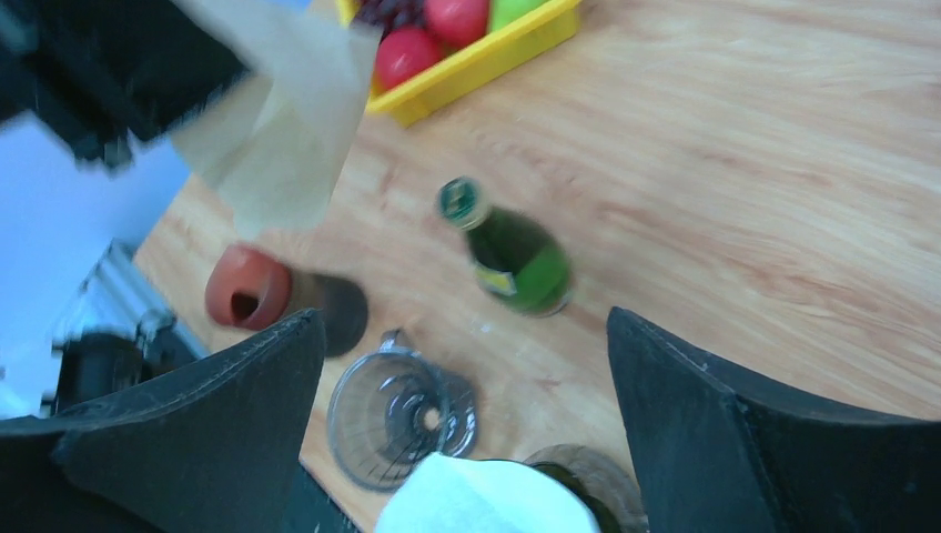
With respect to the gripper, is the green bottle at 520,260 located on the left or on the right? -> right
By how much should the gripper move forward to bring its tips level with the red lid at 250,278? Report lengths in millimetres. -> 162 mm
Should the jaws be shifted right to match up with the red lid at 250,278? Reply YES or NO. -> NO
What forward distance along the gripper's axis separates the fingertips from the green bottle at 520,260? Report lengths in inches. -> 4.9 in
